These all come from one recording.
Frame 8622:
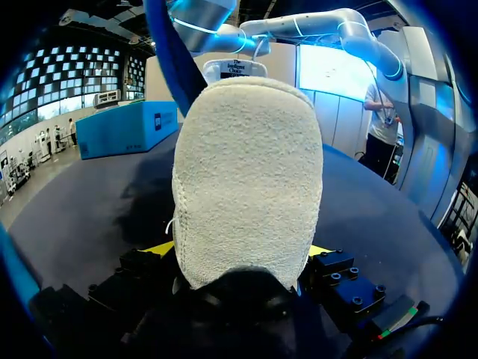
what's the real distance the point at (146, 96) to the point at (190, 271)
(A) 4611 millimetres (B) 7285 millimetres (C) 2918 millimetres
C
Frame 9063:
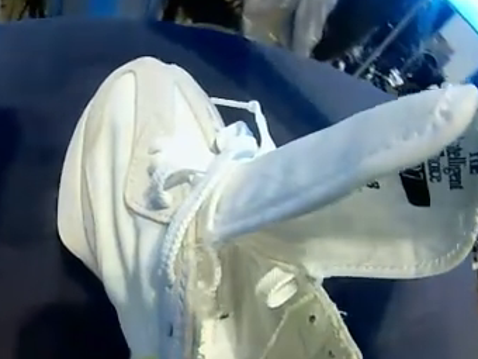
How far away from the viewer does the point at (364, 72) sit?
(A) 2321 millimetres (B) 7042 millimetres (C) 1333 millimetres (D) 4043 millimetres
A
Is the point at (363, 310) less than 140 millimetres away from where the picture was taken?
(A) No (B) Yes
A
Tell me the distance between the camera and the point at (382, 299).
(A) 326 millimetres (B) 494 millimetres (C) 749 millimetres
A
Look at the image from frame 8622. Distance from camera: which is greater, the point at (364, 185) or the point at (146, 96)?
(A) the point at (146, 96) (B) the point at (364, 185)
A
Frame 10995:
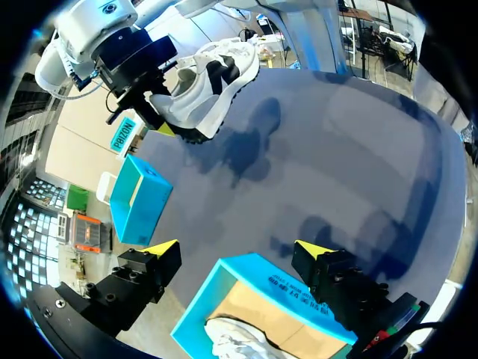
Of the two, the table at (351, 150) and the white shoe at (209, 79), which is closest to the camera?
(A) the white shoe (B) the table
A
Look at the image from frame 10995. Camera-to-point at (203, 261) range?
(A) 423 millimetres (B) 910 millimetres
A
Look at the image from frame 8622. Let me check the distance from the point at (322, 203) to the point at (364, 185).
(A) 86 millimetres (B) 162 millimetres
B
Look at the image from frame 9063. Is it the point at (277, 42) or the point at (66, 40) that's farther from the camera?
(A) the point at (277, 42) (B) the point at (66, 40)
A
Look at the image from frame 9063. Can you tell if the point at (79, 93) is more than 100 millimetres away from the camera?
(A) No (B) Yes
B
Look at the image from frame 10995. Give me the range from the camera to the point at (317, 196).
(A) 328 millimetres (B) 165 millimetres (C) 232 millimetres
A
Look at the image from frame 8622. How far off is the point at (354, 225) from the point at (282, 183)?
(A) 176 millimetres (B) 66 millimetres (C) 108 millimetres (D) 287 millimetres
A
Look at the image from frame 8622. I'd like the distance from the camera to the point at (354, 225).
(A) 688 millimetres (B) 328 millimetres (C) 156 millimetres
C
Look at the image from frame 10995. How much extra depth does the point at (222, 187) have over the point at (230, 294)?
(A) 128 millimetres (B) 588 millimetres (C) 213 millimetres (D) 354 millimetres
A
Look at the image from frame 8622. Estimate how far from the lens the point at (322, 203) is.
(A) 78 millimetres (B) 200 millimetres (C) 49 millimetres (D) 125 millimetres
B
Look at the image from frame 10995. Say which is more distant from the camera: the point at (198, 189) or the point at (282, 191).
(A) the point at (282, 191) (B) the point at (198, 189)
B
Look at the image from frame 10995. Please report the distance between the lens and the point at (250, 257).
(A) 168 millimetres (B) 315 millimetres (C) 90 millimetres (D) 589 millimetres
B
